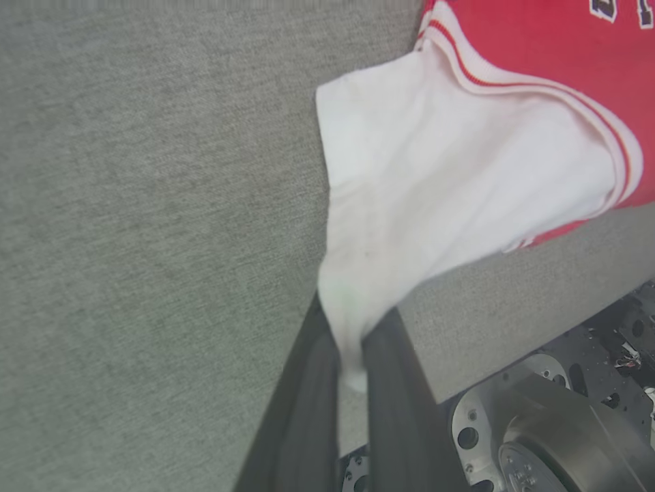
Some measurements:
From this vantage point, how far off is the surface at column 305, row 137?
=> ~0.135 m
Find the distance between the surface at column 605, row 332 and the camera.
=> ~0.469 m
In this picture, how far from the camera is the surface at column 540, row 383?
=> ~0.401 m
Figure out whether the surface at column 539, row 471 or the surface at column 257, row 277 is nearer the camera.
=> the surface at column 257, row 277
